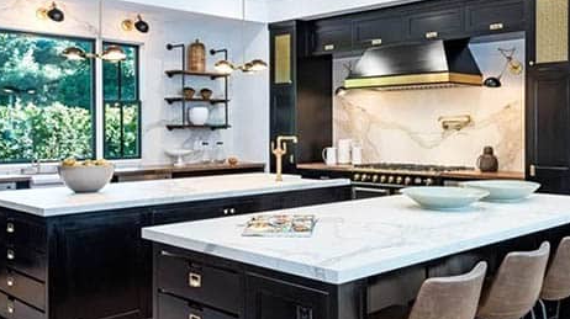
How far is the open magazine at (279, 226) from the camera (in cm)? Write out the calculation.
Endpoints: (243, 225), (316, 225)
Physical size ≈ 31.1 cm
Size in pixels = 316 - 243 = 73 px
Focal length ≈ 690 px
Depth = focal length × physical size / size in pixels = 690 × 31.1 / 73 = 294.0 cm
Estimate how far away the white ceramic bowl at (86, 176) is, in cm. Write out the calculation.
Endpoints: (58, 172), (114, 170)
Physical size ≈ 36.0 cm
Size in pixels = √((114 - 58)² + (172 - 170)²) = 56 px
Depth = focal length × physical size / size in pixels = 690 × 36.0 / 56 = 443.6 cm
